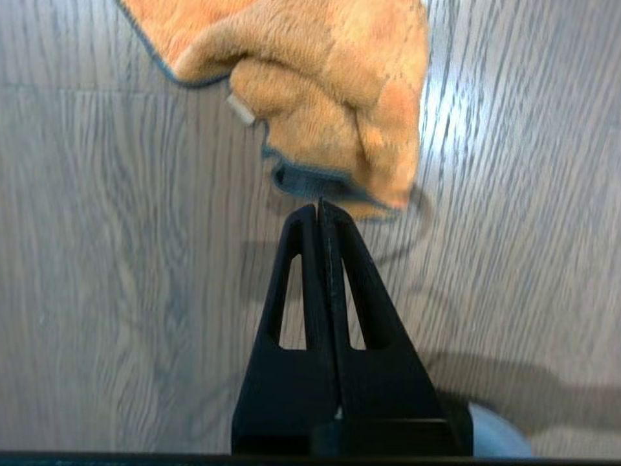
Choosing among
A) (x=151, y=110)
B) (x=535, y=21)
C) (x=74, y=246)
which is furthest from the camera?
(x=74, y=246)

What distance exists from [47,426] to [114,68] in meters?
0.318

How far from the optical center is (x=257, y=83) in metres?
0.226

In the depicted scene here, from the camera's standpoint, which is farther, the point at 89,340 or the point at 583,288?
the point at 89,340

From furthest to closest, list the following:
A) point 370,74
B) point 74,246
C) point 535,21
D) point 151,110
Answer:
1. point 74,246
2. point 151,110
3. point 535,21
4. point 370,74

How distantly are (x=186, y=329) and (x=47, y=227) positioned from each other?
5.06 inches

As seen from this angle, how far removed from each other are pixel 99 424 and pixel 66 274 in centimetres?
14.4

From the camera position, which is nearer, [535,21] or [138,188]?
[535,21]

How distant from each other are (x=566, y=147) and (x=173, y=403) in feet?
1.113

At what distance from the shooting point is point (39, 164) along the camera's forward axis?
0.282 metres

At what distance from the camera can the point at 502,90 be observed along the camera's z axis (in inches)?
9.90

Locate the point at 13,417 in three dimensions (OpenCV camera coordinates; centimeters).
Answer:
(-27.1, 16.8, 35.9)

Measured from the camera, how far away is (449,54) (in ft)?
0.811

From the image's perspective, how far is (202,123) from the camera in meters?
0.265

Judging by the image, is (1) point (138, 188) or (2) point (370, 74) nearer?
(2) point (370, 74)

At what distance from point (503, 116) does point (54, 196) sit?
30.6 centimetres

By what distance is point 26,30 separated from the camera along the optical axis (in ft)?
0.833

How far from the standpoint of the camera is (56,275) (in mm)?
309

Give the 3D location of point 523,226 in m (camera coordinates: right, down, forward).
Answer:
(0.136, -0.004, 0.275)

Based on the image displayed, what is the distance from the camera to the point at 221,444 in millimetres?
349

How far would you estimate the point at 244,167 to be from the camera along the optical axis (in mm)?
272

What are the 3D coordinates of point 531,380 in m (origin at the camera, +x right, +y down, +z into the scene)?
(0.160, 0.107, 0.310)

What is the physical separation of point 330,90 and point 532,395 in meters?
0.266
